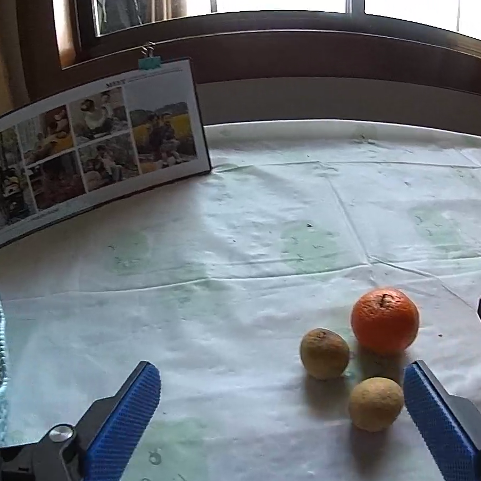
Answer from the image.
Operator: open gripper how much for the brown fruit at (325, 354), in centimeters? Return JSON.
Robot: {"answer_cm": 2.5}
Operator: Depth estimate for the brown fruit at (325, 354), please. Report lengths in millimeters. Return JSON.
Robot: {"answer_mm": 161}
